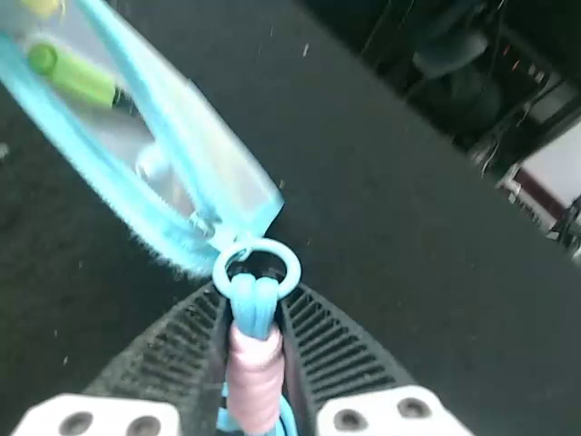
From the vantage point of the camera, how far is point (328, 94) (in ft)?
1.351

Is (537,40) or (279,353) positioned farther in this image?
(537,40)

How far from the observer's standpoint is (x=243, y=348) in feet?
0.382

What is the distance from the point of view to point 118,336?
9.78 inches

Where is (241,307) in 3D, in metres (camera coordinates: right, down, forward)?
(-0.012, 0.026, 0.114)

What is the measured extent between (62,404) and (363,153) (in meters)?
0.348

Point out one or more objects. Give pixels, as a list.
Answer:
- pouch (164, 154)
- green marker (73, 76)

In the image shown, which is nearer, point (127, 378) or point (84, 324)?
point (127, 378)

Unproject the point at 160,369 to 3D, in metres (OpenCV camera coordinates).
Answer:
(-0.026, 0.032, 0.087)

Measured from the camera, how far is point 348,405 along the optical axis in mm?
76

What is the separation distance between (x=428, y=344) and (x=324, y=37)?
33.1cm

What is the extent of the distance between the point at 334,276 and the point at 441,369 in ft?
0.345

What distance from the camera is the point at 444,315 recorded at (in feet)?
1.096

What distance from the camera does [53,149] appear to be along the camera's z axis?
0.953 ft

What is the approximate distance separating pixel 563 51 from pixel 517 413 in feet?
3.643

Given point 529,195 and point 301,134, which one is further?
point 529,195

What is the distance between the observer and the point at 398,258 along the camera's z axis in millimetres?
345

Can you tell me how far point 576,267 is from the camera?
41.2 centimetres
